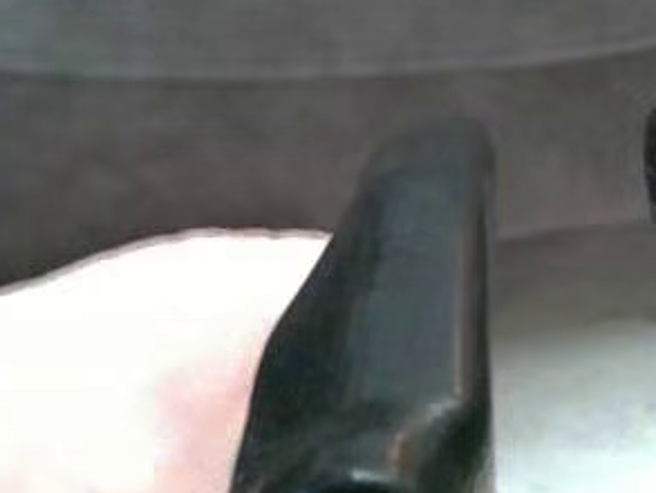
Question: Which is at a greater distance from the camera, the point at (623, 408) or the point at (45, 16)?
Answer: the point at (623, 408)

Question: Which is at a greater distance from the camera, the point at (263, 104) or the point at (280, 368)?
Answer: the point at (263, 104)

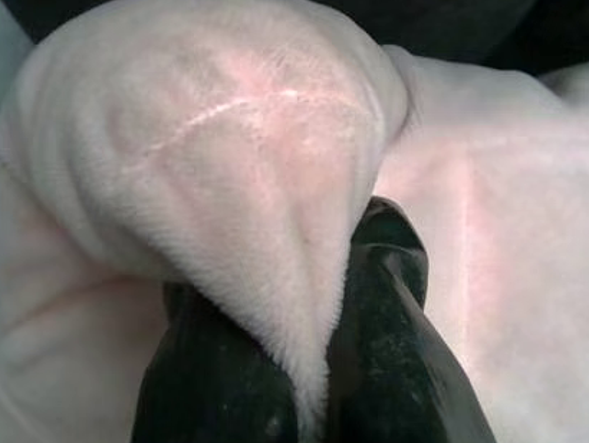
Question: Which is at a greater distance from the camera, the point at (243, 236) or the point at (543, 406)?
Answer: the point at (543, 406)

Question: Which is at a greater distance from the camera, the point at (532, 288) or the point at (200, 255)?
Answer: the point at (532, 288)

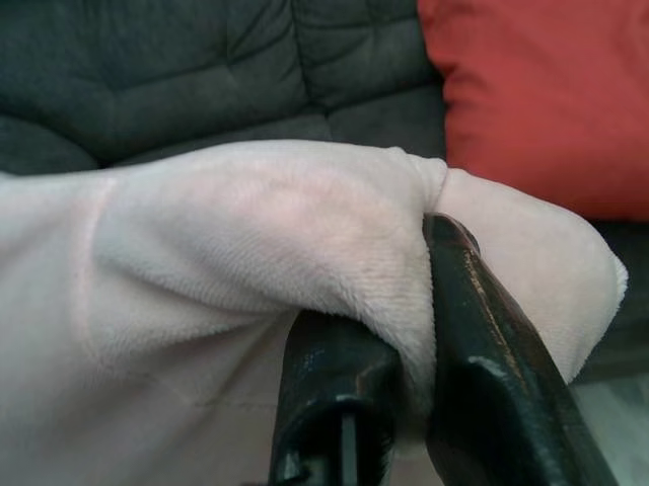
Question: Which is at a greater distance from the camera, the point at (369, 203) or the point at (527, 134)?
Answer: the point at (527, 134)

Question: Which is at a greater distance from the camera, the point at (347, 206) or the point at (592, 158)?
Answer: the point at (592, 158)

